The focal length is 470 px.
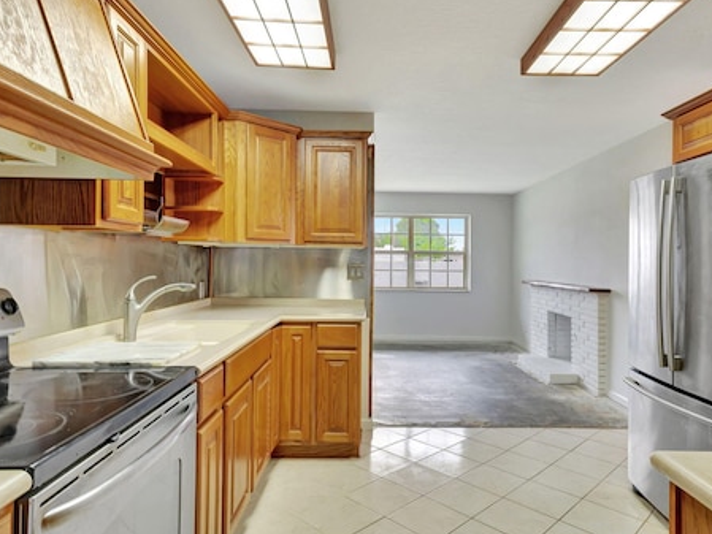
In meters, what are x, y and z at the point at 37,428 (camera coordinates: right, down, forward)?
(-0.68, 0.34, 1.06)

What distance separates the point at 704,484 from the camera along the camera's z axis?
2.53 ft

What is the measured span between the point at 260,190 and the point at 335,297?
3.44 feet

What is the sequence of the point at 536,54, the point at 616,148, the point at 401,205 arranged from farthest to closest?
the point at 401,205, the point at 616,148, the point at 536,54

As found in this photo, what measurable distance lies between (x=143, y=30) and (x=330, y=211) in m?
1.77

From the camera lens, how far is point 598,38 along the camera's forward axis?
7.39ft

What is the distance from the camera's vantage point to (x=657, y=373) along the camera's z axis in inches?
93.9

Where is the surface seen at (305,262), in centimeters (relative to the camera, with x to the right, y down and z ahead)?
(-39, -4, 375)

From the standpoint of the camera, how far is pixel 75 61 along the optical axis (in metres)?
1.31

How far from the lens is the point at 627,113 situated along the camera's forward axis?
3458mm

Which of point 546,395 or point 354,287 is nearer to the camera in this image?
point 354,287

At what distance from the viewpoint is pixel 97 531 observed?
108 centimetres

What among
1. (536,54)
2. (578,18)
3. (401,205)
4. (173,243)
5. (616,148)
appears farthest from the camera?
(401,205)

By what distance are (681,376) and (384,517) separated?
1616 millimetres

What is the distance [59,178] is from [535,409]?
3.95m

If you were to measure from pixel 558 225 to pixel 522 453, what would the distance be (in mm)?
3537

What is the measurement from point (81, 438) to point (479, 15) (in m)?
2.20

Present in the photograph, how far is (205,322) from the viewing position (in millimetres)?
2768

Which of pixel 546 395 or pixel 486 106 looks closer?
pixel 486 106

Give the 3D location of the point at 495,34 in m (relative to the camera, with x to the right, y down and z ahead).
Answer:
(0.71, -1.17, 2.28)

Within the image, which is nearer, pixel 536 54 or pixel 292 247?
pixel 536 54

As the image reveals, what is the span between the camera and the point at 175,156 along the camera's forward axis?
8.21 feet

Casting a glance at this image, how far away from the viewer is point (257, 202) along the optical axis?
3.19 metres
